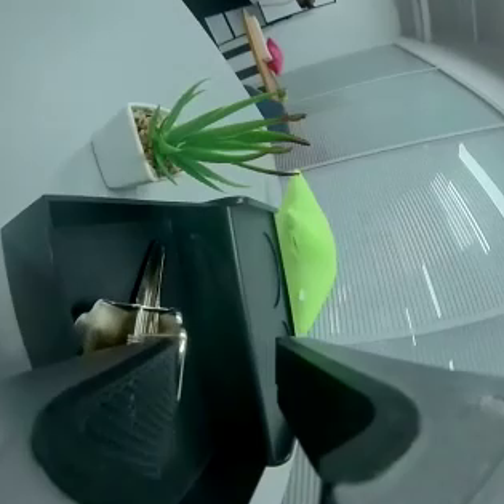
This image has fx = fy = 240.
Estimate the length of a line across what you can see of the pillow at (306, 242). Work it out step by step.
Physical span ≈ 31.4 cm
Edge pixels: (295, 176), (319, 313)
Span in the image = √((319 − 295)² + (313 − 176)²) = 139 px
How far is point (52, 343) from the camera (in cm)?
7.2
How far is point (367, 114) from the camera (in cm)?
152.8
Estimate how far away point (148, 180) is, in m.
0.140
